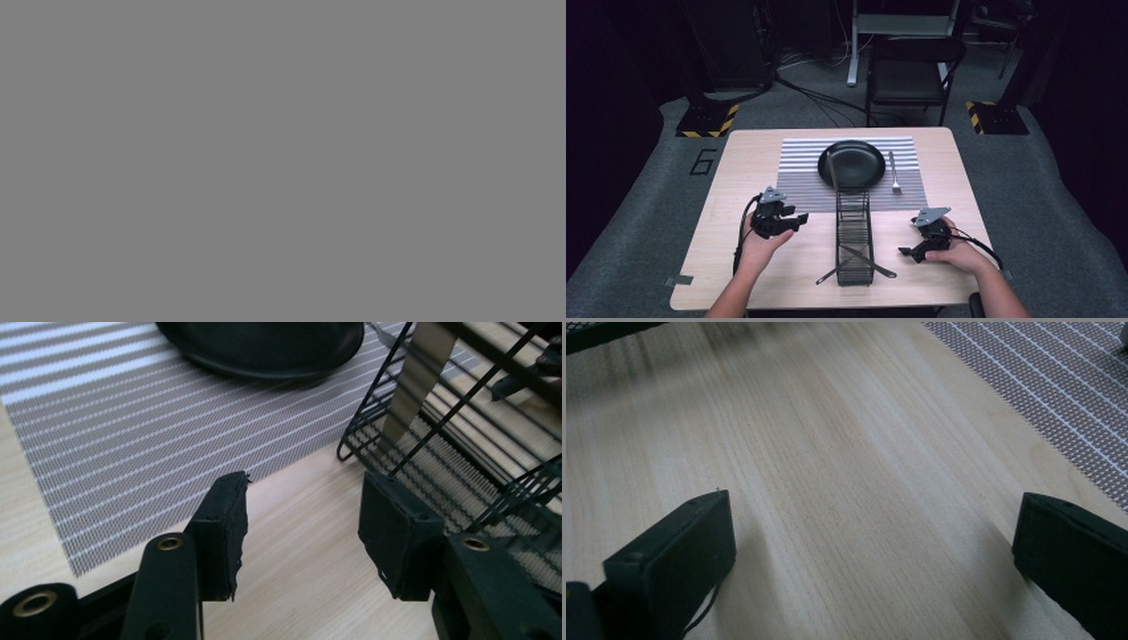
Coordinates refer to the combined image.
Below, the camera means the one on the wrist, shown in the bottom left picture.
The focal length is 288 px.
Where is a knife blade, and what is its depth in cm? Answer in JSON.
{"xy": [409, 387], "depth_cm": 16.3}
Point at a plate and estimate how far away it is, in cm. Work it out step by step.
Pixel: (265, 347)
Endpoints: (180, 351), (355, 351)
Apparent span = 355 - 180 = 175 px
Real span ≈ 15.7 cm
Distance = focal length * real span / apparent span = 288 * 15.7 / 175 = 25.8 cm
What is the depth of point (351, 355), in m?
0.263
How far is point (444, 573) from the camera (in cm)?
7.2
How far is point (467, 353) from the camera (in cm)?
34.6
